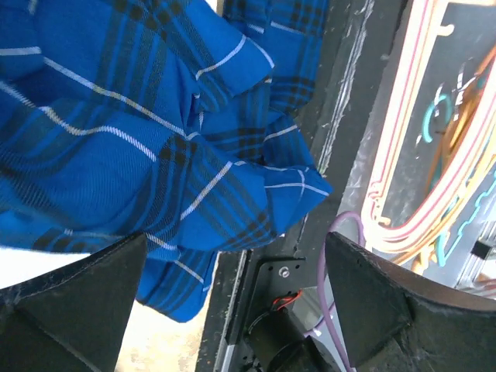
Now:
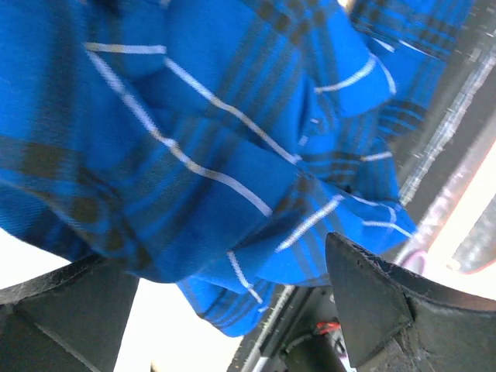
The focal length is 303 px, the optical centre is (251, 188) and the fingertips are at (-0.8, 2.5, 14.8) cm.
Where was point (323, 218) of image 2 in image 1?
[221, 179]
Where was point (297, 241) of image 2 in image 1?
[201, 203]
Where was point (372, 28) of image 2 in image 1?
[242, 15]
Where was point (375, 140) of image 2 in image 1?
[272, 113]
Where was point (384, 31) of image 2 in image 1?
[253, 17]
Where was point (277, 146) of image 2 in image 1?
[162, 120]
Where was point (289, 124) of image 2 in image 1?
[169, 99]
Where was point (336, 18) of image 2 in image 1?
[194, 6]
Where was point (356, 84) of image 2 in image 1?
[231, 62]
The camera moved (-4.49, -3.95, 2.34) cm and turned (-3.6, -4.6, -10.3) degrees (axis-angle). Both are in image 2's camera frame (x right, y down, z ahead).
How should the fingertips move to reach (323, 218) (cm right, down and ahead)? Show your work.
In image 1: (221, 179)
Lens distortion: small
Without the rotation = (221, 179) rotated by (3.6, 4.6, 10.3) degrees = (249, 157)
Disparity in x = 249 − 323 = -74 px
Pixels from centre = 249 − 251 = -2 px
Depth = (focal length × move right − pixels from centre × move ahead) / disparity = (303 × (-4.49) − (-2) × 2.34) / (-74) = (-1360.47 − (-4.68)) / (-74) = -1355.79 / (-74) = 18.3 cm
Right of the camera = (x − centre x) × depth / focal length = (323 − 251) × 18.3 / 303 = 4.3 cm
Down from the camera = (y − centre y) × depth / focal length = (218 − 188) × 18.3 / 303 = 1.8 cm
From the fingertips = (right, down, depth) − fingertips = (4.3, 1.8, 18.3) − (-0.8, 2.5, 14.8) = (5.1, -0.7, 3.5) cm
Between the fingers? no
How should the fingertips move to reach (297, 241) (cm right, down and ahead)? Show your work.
In image 1: (201, 203)
Lens distortion: small
Without the rotation = (201, 203) rotated by (3.6, 4.6, 10.3) degrees = (225, 177)
Disparity in x = 225 − 297 = -72 px
Pixels from centre = 225 − 251 = -26 px
Depth = (focal length × move right − pixels from centre × move ahead) / disparity = (303 × (-4.49) − (-26) × 2.34) / (-72) = (-1360.47 − (-60.84)) / (-72) = -1299.63 / (-72) = 18.1 cm
Right of the camera = (x − centre x) × depth / focal length = (297 − 251) × 18.1 / 303 = 2.7 cm
Down from the camera = (y − centre y) × depth / focal length = (241 − 188) × 18.1 / 303 = 3.2 cm
From the fingertips = (right, down, depth) − fingertips = (2.7, 3.2, 18.1) − (-0.8, 2.5, 14.8) = (3.5, 0.7, 3.3) cm
Between the fingers? no
